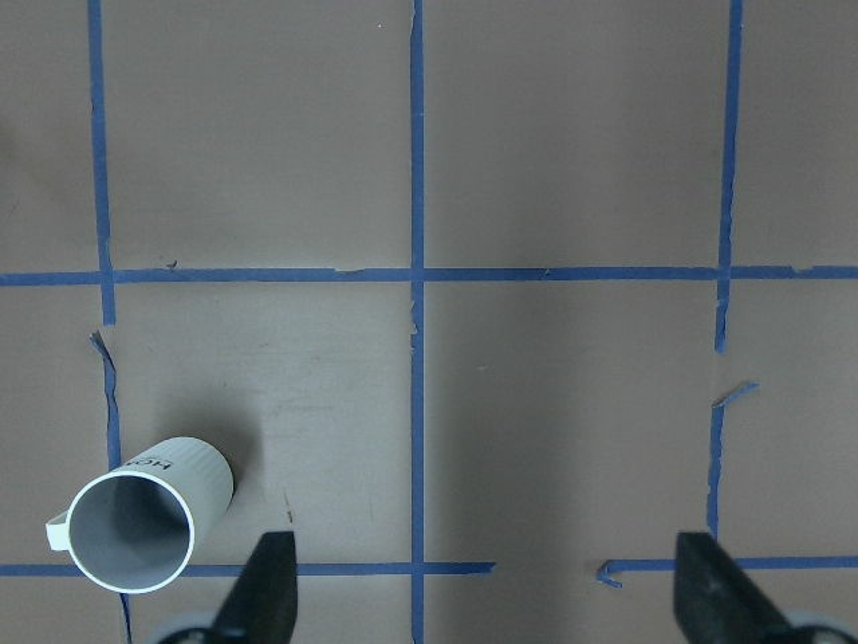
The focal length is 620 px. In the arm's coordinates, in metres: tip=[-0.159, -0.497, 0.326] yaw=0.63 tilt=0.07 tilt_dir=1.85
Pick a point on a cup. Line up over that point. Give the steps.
Cup: at (132, 529)
Spot straight below the gripper: (442, 377)
Offset right in the picture ≈ -0.230 m
Offset up in the picture ≈ -0.101 m
Picture right, in the arm's axes = (cos(yaw), sin(yaw)) = (cos(0.63), sin(0.63)) = (0.808, 0.589)
Picture up, in the arm's axes = (-sin(yaw), cos(yaw)) = (-0.589, 0.808)
Move = offset right * picture right + offset up * picture up = -0.230 * (0.808, 0.589) + (-0.101) * (-0.589, 0.808) = (-0.126, -0.217) m
Target = tip + move = (-0.159, -0.497) + (-0.126, -0.217) = (-0.285, -0.714) m
Distance to move = sqrt((-0.126)^2 + (-0.217)^2) = 0.251 m
Already lined up (within 0.02 m)? 0.251 >= 0.02, so no
